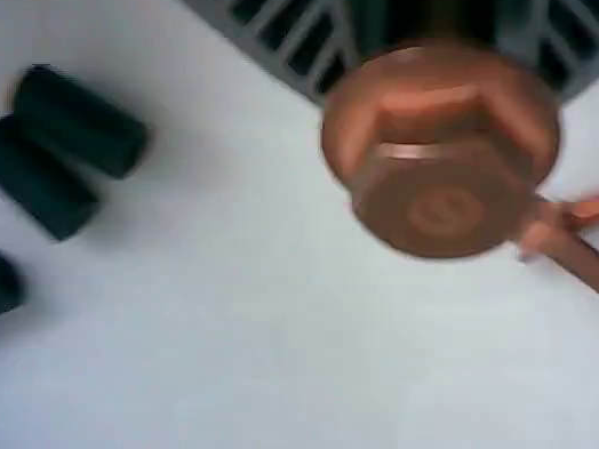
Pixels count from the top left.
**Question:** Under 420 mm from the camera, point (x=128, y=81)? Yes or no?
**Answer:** yes

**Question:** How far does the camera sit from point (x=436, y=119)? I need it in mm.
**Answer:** approximately 67 mm

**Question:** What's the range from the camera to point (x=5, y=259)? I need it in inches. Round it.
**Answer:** approximately 11 in

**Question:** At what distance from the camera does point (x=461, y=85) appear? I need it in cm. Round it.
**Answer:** approximately 7 cm

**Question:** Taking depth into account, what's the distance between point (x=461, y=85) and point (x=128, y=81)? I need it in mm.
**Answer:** approximately 270 mm

